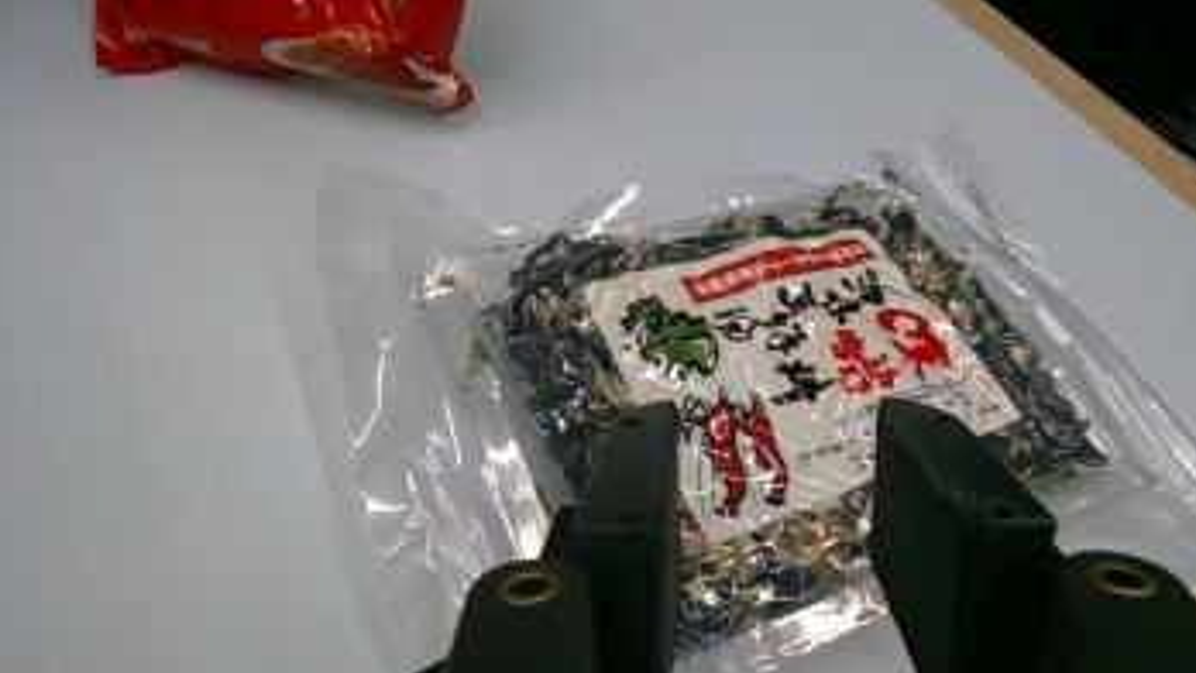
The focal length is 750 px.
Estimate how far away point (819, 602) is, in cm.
20.5
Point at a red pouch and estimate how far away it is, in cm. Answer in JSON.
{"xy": [369, 39], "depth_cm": 29.6}
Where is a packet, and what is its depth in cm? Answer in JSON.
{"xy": [771, 300], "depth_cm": 26.0}
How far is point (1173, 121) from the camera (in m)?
1.796
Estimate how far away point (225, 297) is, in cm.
24.5
